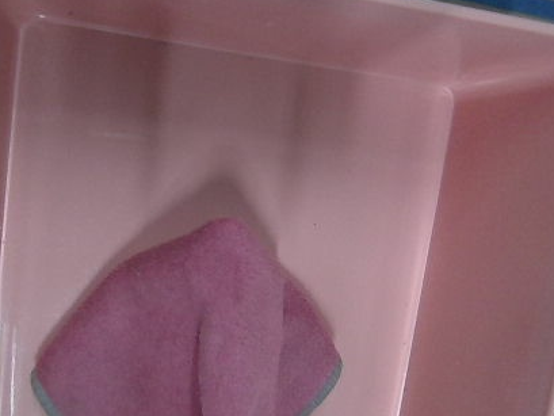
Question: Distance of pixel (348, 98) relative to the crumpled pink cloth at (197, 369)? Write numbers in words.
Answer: six inches

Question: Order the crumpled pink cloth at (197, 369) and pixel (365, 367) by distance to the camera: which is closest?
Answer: the crumpled pink cloth at (197, 369)

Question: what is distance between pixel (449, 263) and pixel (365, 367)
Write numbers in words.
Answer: three inches

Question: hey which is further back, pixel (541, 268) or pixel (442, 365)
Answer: pixel (442, 365)

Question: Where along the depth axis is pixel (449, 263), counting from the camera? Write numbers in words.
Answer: thirteen inches

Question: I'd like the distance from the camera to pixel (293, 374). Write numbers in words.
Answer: twelve inches

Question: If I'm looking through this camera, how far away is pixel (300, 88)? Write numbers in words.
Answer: thirteen inches

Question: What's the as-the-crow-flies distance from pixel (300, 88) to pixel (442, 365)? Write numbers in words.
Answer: six inches

